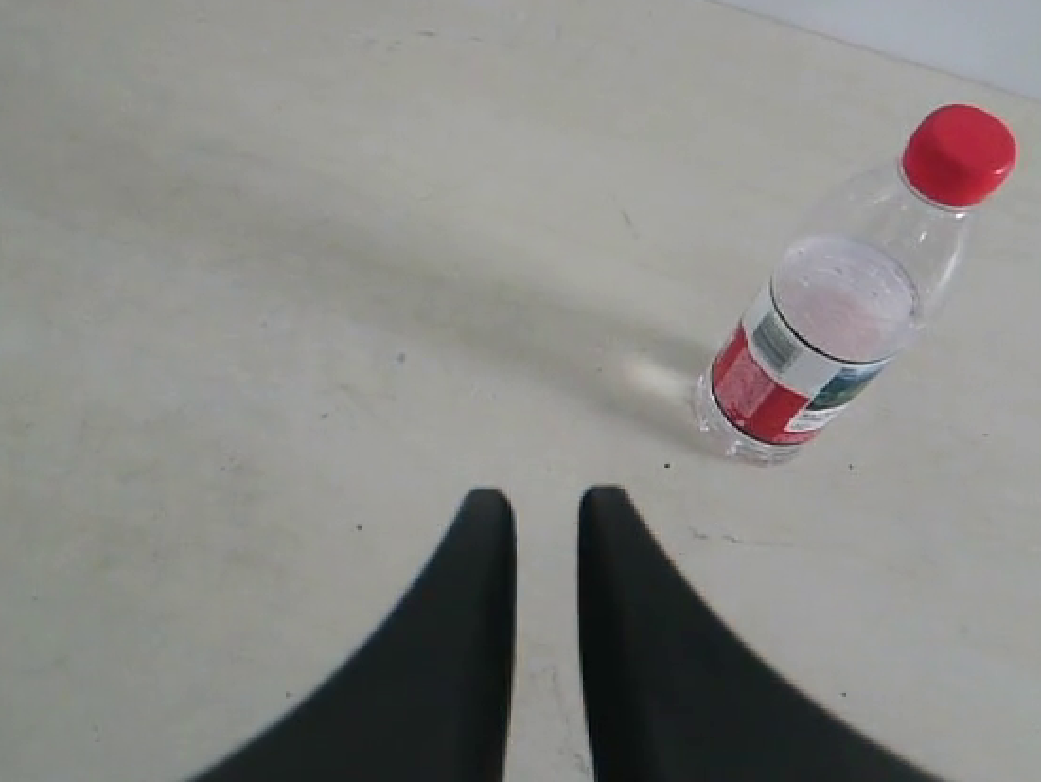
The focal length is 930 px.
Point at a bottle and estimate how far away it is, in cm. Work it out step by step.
Location: (867, 271)
Edge pixels: (796, 242), (921, 327)
Apparent span = √((921 − 796)² + (327 − 242)²) = 151 px
Physical span ≈ 6.0 cm
Distance = focal length × physical span ÷ apparent span = 930 × 6.0 ÷ 151 = 37.0 cm
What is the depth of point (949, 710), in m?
0.44
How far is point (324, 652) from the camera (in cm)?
41.0
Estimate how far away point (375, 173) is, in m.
0.55
